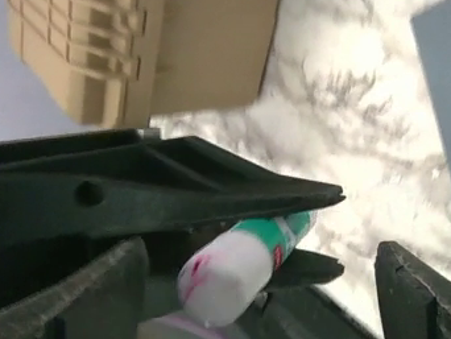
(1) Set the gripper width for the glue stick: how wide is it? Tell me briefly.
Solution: For the glue stick, the width is 1.9cm.
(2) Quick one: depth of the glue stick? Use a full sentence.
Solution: The distance from the camera to the glue stick comes out to 13.8cm.
